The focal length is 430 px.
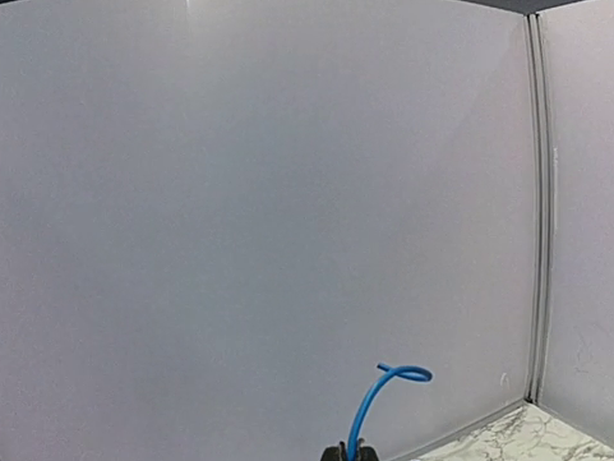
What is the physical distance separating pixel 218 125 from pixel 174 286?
25.2 cm

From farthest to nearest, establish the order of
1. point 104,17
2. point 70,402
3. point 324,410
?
point 324,410 → point 70,402 → point 104,17

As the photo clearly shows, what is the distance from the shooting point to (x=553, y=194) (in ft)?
2.824

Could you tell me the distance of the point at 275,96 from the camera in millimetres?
654

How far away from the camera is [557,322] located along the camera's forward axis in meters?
0.889

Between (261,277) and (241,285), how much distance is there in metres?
0.033

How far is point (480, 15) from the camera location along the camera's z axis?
76.6 centimetres

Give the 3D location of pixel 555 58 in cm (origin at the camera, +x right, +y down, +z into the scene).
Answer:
(53.6, -38.4, 78.2)

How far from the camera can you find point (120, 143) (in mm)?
585

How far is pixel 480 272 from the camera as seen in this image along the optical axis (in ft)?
2.762

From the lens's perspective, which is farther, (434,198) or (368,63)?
(434,198)

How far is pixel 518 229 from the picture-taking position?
868mm

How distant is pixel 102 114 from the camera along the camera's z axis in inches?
22.45

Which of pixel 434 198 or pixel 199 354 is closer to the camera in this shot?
pixel 199 354

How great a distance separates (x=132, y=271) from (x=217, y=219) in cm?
15.4

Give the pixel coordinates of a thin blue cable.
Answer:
(364, 405)

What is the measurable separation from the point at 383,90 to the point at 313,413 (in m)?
0.596

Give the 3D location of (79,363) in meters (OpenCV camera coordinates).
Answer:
(-0.363, 0.205, 0.598)
